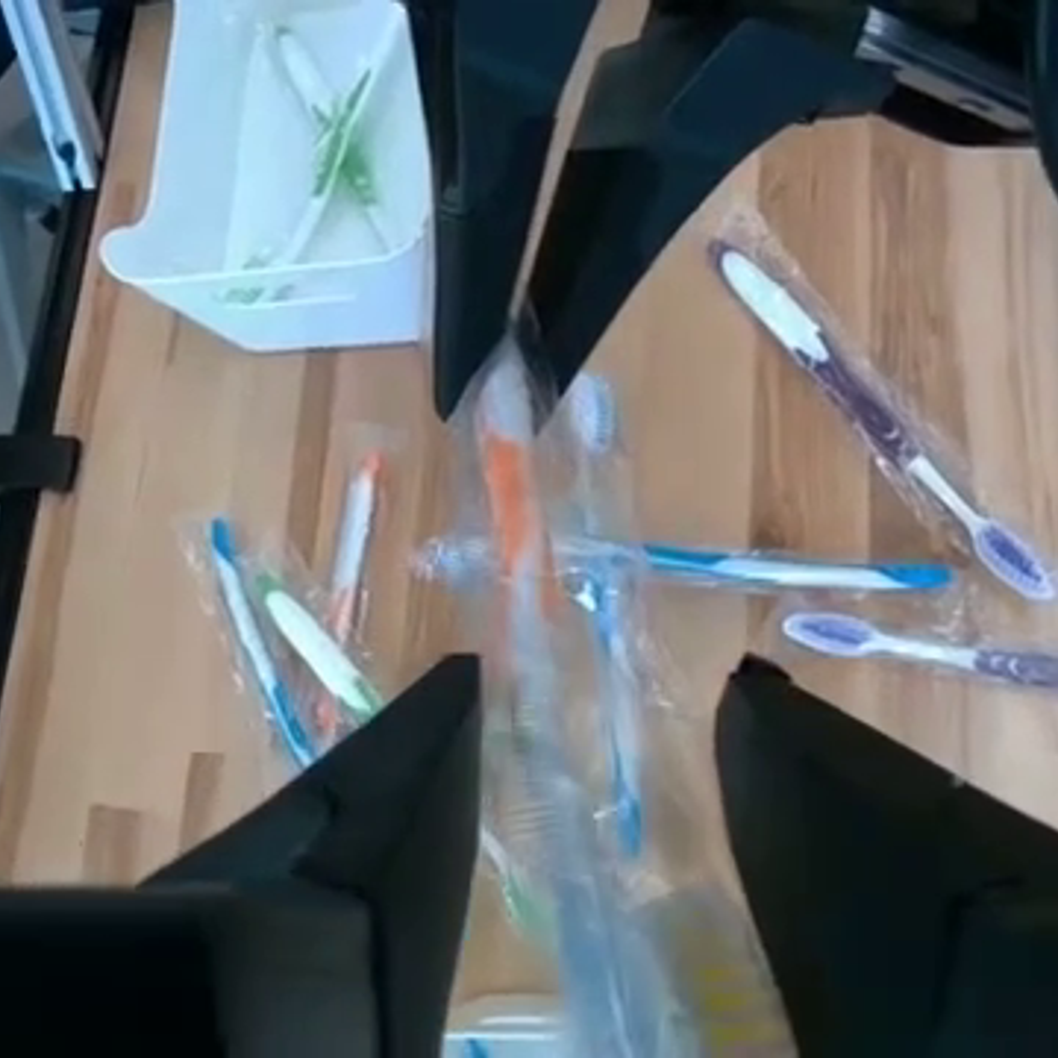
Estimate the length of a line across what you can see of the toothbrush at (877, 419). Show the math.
Real size ≈ 18.4 cm
Edge pixels: (713, 247), (1047, 598)
Apparent size = √((1047 − 713)² + (598 − 247)²) = 485 px
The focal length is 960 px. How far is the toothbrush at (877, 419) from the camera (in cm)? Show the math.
Distance from the camera = focal length × real size ÷ apparent size = 960 × 18.4 ÷ 485 = 36.4 cm
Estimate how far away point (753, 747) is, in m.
0.091
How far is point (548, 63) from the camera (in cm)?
13.6
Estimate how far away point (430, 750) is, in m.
0.079
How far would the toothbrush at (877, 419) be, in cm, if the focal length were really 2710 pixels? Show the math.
Distance from the camera = focal length × real size ÷ apparent size = 2710 × 18.4 ÷ 485 = 102.8 cm
